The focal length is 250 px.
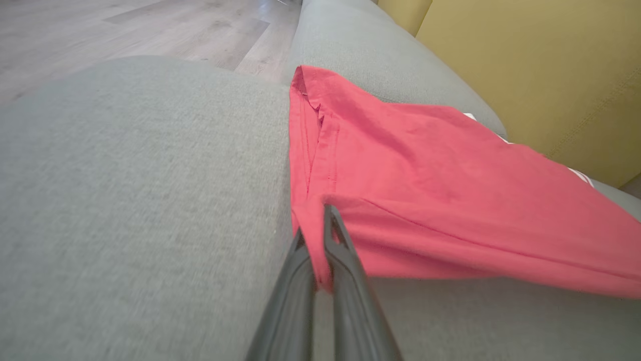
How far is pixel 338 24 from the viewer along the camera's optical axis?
74.9cm

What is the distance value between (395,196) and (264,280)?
0.108m

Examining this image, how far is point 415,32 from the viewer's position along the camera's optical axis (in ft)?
4.393

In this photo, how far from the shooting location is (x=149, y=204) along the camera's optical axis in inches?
5.51

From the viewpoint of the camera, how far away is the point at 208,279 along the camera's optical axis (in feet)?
0.395

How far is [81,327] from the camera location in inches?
3.74

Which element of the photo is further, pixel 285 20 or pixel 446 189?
pixel 285 20

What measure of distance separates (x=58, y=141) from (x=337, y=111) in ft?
0.755

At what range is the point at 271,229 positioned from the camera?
0.148m

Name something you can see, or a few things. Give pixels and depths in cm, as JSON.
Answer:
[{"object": "wooden floor", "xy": [125, 30], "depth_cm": 113.9}, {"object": "red shirt", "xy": [425, 170], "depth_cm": 21.1}]

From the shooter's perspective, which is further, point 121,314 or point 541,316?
point 541,316

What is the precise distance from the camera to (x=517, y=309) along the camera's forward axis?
0.505 feet

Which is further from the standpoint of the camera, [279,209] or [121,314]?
[279,209]

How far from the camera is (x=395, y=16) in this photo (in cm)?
161.5

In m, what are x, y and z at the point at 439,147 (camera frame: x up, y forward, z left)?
(0.045, 0.251, -0.122)

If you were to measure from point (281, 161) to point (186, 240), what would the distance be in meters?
0.091

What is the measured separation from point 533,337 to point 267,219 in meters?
0.180

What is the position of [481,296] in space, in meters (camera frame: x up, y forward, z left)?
(-0.068, 0.154, -0.102)
